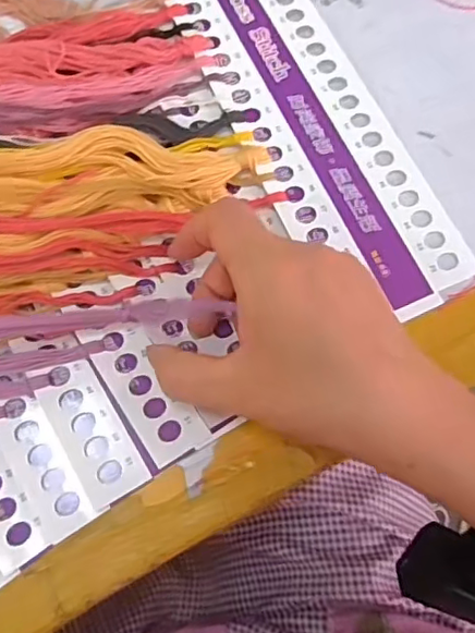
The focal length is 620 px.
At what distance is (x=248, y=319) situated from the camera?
26.6 cm

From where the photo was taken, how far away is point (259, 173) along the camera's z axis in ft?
1.118

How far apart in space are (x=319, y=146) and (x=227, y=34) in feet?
0.293

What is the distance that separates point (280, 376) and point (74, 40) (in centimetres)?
23.1

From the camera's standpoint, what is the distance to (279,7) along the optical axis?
37.9cm

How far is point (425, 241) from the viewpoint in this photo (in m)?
0.345

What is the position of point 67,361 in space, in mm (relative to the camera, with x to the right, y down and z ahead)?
(-87, 21, 308)

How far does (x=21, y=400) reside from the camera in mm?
304

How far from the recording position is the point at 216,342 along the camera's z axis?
0.321 meters

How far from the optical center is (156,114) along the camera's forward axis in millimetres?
349

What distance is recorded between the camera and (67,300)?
12.43 inches

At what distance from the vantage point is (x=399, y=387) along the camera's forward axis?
0.254m

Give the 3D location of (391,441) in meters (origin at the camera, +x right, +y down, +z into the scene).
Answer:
(0.058, 0.048, 0.253)

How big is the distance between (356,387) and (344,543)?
23.3 centimetres

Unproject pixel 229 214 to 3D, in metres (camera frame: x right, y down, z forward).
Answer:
(-0.005, -0.047, 0.281)
